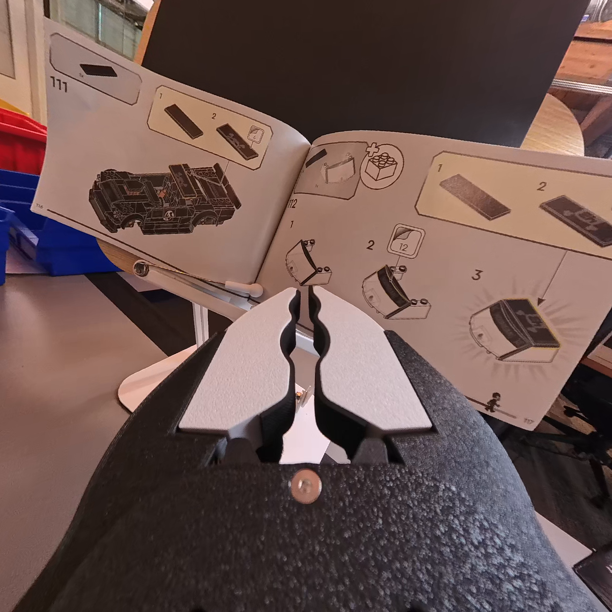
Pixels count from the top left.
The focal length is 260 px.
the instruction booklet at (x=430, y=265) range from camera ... 5.4 inches
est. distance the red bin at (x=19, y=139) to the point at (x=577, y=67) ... 186.4 inches
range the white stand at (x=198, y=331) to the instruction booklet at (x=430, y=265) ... 9.6 inches
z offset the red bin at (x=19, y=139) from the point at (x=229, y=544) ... 17.2 inches
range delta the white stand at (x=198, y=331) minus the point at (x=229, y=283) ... 4.1 inches
